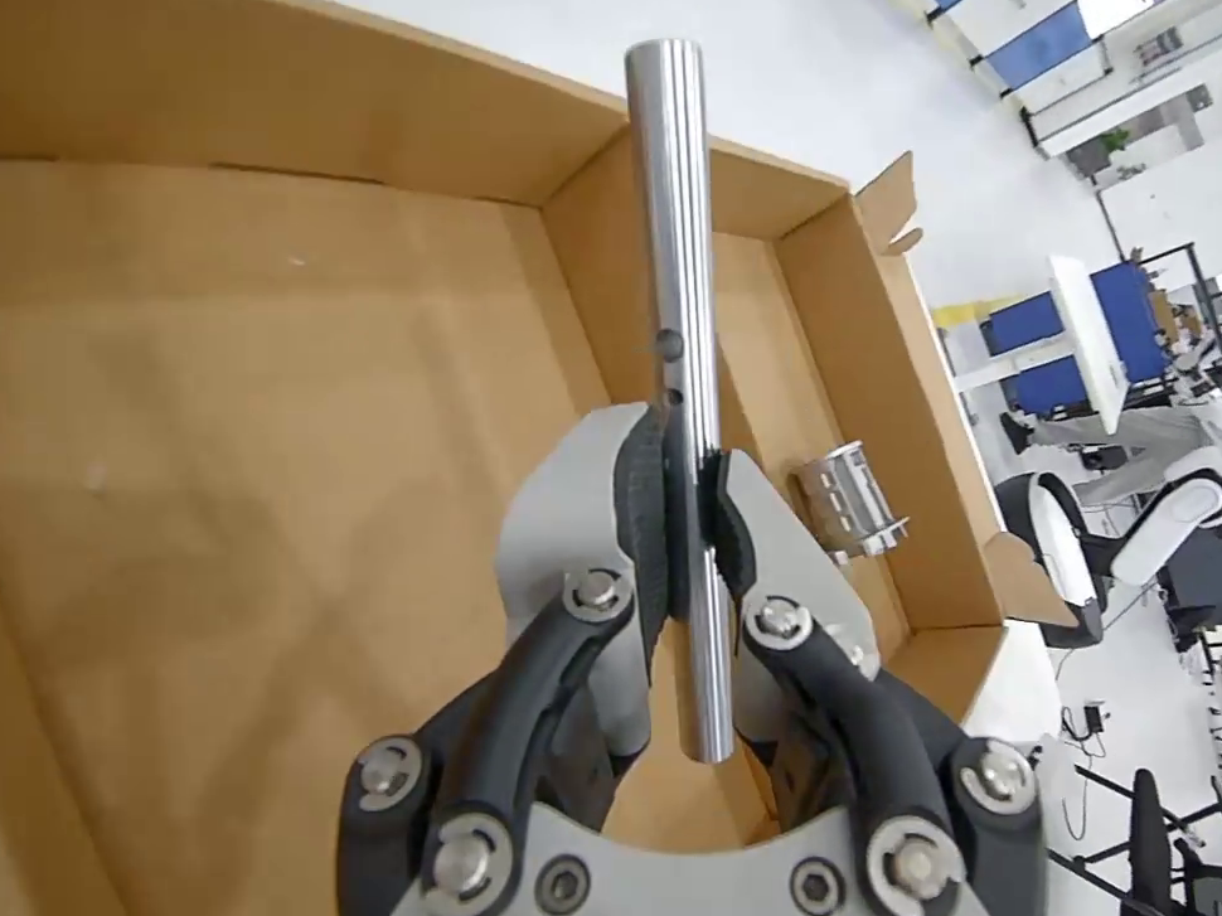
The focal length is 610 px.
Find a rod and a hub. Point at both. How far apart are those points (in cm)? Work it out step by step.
Rod: pixel (674, 231), depth ≈ 11.6 cm
Hub: pixel (848, 503), depth ≈ 34.2 cm
Offset across the image ≈ 11.4 cm
Depth offset = 34.2 − 11.6 = 22.6 cm
Straight-line distance = √(offset across the image² + depth offset²) = √(11.4² + 22.6²) = 25.3 cm
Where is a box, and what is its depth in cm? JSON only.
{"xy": [222, 397], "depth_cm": 16.5}
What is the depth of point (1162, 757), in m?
3.723
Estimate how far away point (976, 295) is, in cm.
336.6
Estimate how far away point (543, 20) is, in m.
1.343
